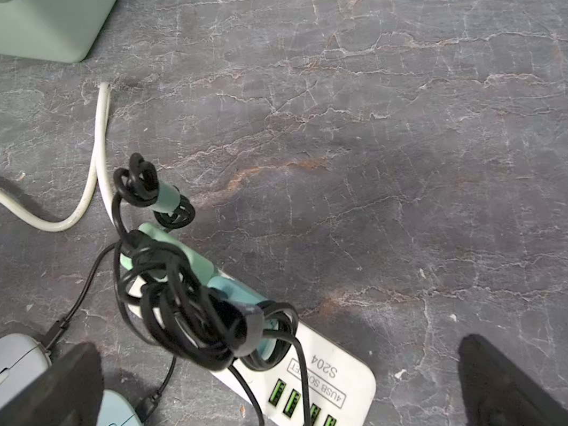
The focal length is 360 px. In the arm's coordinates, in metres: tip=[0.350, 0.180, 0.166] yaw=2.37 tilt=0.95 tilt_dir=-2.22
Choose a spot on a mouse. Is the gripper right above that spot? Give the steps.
Mouse: pixel (12, 362)
Where the gripper would land: (310, 369)
Error right in the picture ≈ -0.219 m
Error up in the picture ≈ 0.002 m
Picture right, in the arm's axes = (cos(yaw), sin(yaw)) = (cos(2.37), sin(2.37)) = (-0.717, 0.697)
Picture up, in the arm's axes = (-sin(yaw), cos(yaw)) = (-0.697, -0.717)
Move = error right · picture right + error up · picture up = -0.219 · (-0.717, 0.697) + 0.002 · (-0.697, -0.717) = (0.156, -0.154) m
Target = tip + move = (0.350, 0.180) + (0.156, -0.154) = (0.506, 0.026) m
Distance to move = √(0.156² + (-0.154)²) = 0.219 m
Lined up (within 0.02 m)? 0.219 ≥ 0.02, so no
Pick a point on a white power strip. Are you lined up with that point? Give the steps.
White power strip: pixel (343, 384)
Where the gripper would land: (310, 369)
Error right in the picture ≈ 0.016 m
Error up in the picture ≈ -0.007 m
Picture right, in the arm's axes = (cos(yaw), sin(yaw)) = (cos(2.37), sin(2.37)) = (-0.717, 0.697)
Picture up, in the arm's axes = (-sin(yaw), cos(yaw)) = (-0.697, -0.717)
Move = error right · picture right + error up · picture up = 0.016 · (-0.717, 0.697) + (-0.007) · (-0.697, -0.717) = (-0.007, 0.016) m
Target = tip + move = (0.350, 0.180) + (-0.007, 0.016) = (0.343, 0.196) m
Distance to move = √((-0.007)² + 0.016²) = 0.017 m
Lined up (within 0.02 m)? 0.017 < 0.02, so yes
